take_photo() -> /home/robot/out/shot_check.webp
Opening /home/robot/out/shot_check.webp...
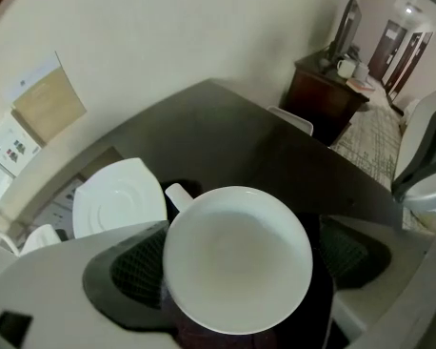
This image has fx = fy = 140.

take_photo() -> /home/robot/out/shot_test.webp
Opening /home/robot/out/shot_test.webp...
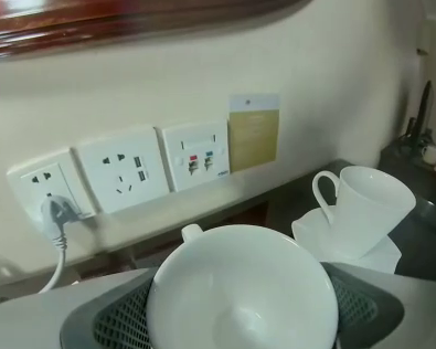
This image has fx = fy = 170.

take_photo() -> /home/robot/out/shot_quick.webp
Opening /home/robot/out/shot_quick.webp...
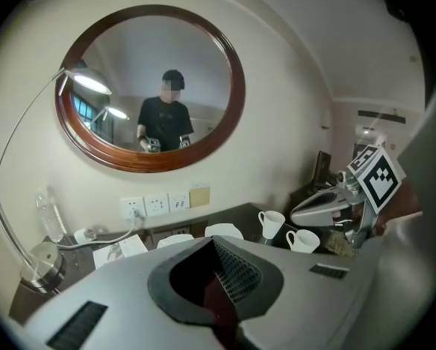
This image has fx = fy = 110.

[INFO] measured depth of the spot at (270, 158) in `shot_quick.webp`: 0.751 metres.
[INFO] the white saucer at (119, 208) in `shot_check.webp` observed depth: 0.180 metres.
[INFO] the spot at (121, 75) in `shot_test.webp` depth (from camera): 0.152 metres.
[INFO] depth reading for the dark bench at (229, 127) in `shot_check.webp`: 0.250 metres.
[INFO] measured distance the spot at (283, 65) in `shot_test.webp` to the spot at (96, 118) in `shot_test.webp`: 0.270 metres.
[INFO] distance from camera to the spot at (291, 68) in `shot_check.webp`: 0.651 metres.
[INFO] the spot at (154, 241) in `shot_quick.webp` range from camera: 0.340 metres.
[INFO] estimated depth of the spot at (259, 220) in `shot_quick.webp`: 0.528 metres.
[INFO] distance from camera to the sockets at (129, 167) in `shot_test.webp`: 0.187 metres.
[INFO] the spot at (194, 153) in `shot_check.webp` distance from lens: 0.226 metres.
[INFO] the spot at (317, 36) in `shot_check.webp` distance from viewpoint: 0.583 metres.
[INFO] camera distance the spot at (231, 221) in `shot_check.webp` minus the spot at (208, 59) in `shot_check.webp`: -0.196 metres.
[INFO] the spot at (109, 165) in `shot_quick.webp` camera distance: 0.275 metres.
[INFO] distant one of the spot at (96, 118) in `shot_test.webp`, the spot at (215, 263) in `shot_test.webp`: The spot at (96, 118) in `shot_test.webp`.
